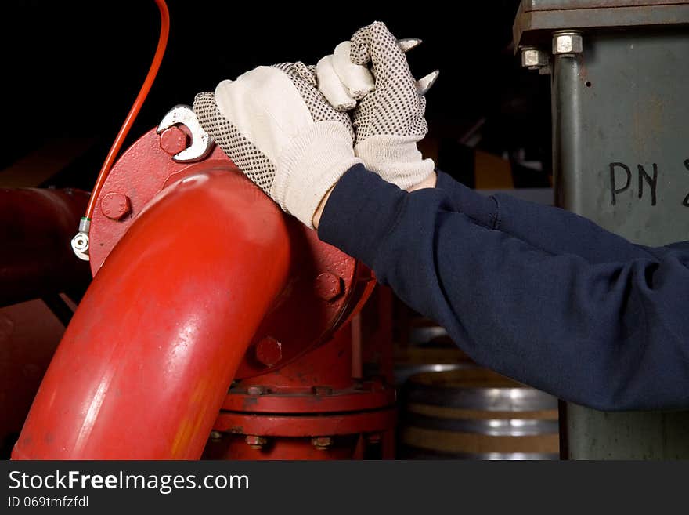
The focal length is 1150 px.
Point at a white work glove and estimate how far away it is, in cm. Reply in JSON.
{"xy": [281, 134], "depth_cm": 124.4}
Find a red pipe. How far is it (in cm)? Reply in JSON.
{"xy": [163, 326], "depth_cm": 116.0}
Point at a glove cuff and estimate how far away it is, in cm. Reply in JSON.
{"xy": [312, 168], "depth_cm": 121.7}
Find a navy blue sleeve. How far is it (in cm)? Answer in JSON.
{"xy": [544, 225], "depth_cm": 140.7}
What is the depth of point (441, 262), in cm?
115.3
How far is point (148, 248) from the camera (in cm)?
120.4
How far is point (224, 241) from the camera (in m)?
1.219
